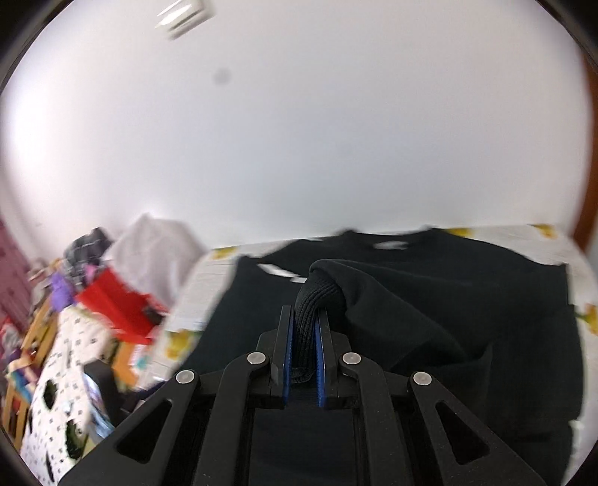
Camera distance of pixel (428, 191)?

35.2cm.

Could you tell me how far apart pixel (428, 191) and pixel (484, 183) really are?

11.8cm.

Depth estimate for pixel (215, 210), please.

47.0cm.

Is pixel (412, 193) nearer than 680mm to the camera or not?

Yes.

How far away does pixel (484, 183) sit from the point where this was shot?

30.7cm.

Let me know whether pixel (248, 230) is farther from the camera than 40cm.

Yes.

